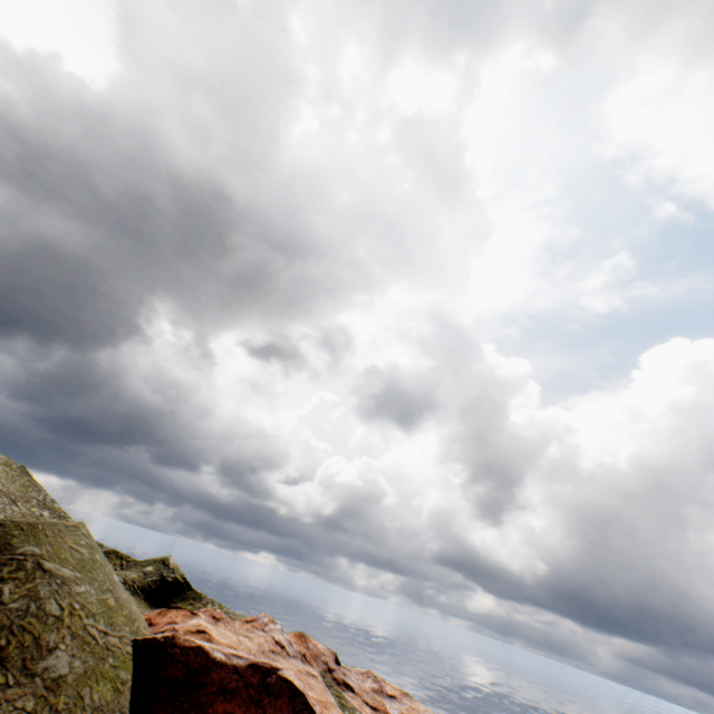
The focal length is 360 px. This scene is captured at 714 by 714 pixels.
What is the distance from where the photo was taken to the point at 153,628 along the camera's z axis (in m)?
26.1

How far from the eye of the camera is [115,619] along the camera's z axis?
74.0 ft

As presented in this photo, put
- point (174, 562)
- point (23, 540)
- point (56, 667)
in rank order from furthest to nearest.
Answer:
point (174, 562) > point (23, 540) > point (56, 667)

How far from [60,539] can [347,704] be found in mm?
29513

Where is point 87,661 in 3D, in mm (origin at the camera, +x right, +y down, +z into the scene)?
(-14386, 16233, 19062)

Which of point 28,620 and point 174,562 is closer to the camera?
point 28,620

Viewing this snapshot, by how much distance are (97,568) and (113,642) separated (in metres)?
5.20

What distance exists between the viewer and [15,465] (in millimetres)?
52281

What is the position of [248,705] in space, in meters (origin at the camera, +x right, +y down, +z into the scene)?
(-6.56, 21.01, 21.52)

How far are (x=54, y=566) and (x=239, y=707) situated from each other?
14.0 m

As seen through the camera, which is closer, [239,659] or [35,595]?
[35,595]

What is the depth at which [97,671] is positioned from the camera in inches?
755

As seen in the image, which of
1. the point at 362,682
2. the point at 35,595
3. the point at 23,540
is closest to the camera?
the point at 35,595

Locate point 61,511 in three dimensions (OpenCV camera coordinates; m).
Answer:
(-40.09, 20.99, 48.50)

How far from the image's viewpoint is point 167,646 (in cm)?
2264

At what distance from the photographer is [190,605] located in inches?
1523

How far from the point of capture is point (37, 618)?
18578 mm

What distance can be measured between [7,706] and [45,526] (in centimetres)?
1114

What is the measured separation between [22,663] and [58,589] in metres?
3.96

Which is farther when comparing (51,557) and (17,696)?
(51,557)

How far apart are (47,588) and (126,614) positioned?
19.8 feet

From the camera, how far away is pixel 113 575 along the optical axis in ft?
85.9

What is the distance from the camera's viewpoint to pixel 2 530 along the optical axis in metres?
21.8
